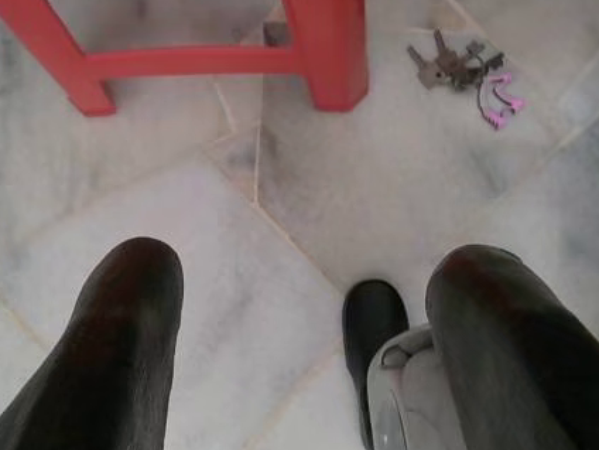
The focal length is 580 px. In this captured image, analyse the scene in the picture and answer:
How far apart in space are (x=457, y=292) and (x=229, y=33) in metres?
0.609

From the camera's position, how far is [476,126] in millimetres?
637

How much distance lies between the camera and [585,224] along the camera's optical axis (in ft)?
2.054

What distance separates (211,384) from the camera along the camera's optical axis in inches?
24.64

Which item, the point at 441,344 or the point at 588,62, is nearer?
the point at 441,344

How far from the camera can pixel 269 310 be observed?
2.066 feet

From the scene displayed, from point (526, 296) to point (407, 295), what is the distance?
0.553 metres

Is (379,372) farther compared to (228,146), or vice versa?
(228,146)

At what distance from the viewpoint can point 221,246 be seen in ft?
2.092

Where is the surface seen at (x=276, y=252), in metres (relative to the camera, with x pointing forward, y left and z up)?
(0.635, 0.026, -0.031)

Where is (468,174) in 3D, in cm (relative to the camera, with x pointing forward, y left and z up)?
(63.4, -18.1, 5.3)

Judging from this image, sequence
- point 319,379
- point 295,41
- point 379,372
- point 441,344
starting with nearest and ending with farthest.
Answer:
1. point 441,344
2. point 379,372
3. point 295,41
4. point 319,379

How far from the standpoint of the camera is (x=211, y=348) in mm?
629

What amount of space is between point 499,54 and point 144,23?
394mm

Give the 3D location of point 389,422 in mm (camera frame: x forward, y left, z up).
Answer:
(317, -49, -109)

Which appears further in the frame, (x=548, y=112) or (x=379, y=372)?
(x=548, y=112)

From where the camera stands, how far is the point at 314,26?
0.449 m

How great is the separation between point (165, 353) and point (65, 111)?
636mm

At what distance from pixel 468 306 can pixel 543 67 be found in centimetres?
62.6

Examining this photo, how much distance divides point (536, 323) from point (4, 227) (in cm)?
68.3

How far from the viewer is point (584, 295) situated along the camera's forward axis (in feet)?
2.038

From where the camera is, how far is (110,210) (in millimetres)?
646

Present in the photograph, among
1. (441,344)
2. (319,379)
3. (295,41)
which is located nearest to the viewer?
(441,344)
